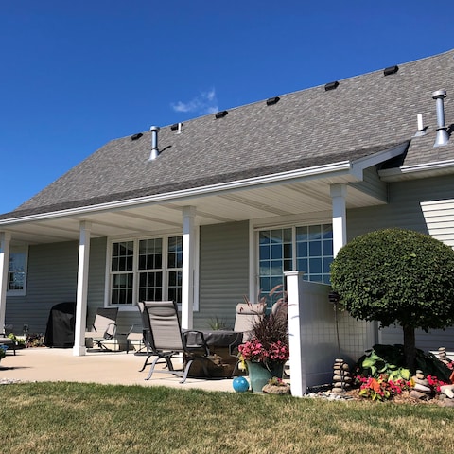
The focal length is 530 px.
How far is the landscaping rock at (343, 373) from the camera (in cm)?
597.3
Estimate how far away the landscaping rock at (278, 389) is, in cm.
586.1
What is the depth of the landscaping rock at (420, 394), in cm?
541.0
